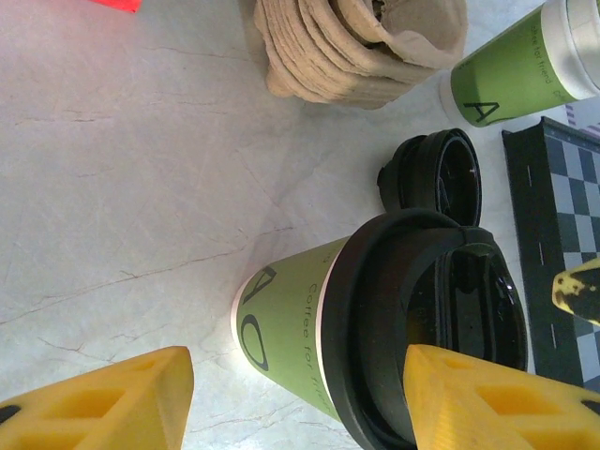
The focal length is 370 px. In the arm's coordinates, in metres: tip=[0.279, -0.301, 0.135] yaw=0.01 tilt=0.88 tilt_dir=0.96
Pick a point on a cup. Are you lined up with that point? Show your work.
Cup: at (300, 323)
Spot straight below the gripper: (165, 339)
Offset right in the picture ≈ 0.020 m
Offset up in the picture ≈ 0.009 m
Picture right, in the arm's axes = (cos(yaw), sin(yaw)) = (cos(0.01), sin(0.01)) = (1.000, 0.010)
Picture up, in the arm's axes = (-sin(yaw), cos(yaw)) = (-0.010, 1.000)
Move = offset right · picture right + offset up · picture up = 0.020 · (1.000, 0.010) + 0.009 · (-0.010, 1.000) = (0.020, 0.009) m
New position = tip + move = (0.279, -0.301) + (0.020, 0.009) = (0.299, -0.292) m
Length of the move = √(0.020² + 0.009²) = 0.022 m
Lined up (within 0.02 m)? 0.022 ≥ 0.02, so no
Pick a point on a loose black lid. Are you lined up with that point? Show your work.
Loose black lid: at (436, 172)
Spot straight below the gripper: (165, 339)
Offset right in the picture ≈ 0.145 m
Offset up in the picture ≈ 0.098 m
Picture right, in the arm's axes = (cos(yaw), sin(yaw)) = (cos(0.01), sin(0.01)) = (1.000, 0.010)
Picture up, in the arm's axes = (-sin(yaw), cos(yaw)) = (-0.010, 1.000)
Move = offset right · picture right + offset up · picture up = 0.145 · (1.000, 0.010) + 0.098 · (-0.010, 1.000) = (0.144, 0.099) m
New position = tip + move = (0.279, -0.301) + (0.144, 0.099) = (0.423, -0.202) m
Length of the move = √(0.144² + 0.099²) = 0.175 m
Lined up (within 0.02 m)? 0.175 ≥ 0.02, so no
